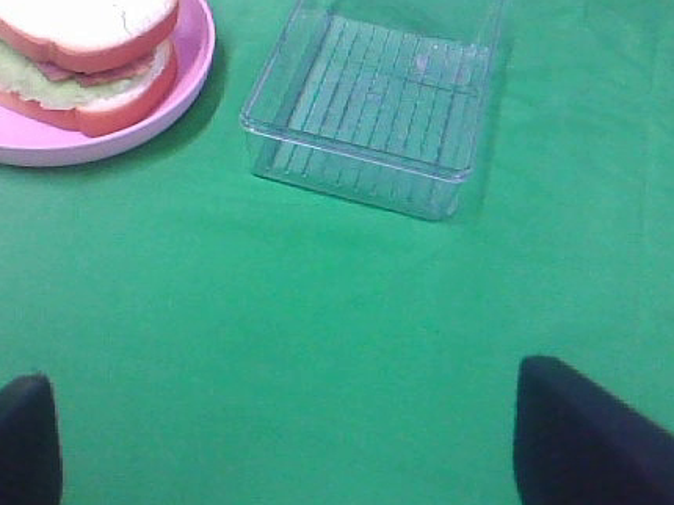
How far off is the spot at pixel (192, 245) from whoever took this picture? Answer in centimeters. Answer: about 43 cm
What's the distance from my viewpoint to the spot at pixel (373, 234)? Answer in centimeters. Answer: about 45 cm
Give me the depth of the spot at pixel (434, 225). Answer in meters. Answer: about 0.46 m
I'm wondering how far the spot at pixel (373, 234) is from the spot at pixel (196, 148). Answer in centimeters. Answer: about 12 cm
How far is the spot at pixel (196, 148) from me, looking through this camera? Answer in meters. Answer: about 0.48 m
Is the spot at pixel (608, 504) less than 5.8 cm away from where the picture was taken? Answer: no
